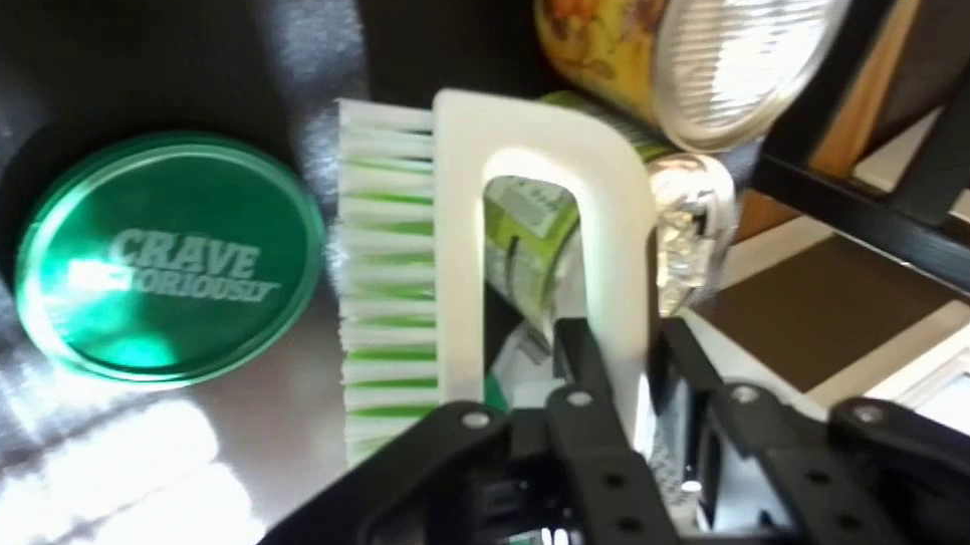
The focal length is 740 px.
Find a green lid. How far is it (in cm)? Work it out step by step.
Position in the image: (172, 241)
Opposite edges: (24, 236), (315, 281)
Size in the image = sqrt((315 - 24)^2 + (281 - 236)^2) = 294 px
Actual size ≈ 8.6 cm
Depth = focal length * actual size / size in the image = 740 * 8.6 / 294 = 21.6 cm
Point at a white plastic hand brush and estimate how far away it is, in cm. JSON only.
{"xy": [422, 158], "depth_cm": 15.6}
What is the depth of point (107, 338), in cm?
21.8
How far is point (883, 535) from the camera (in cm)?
8.6
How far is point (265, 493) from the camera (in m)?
0.312
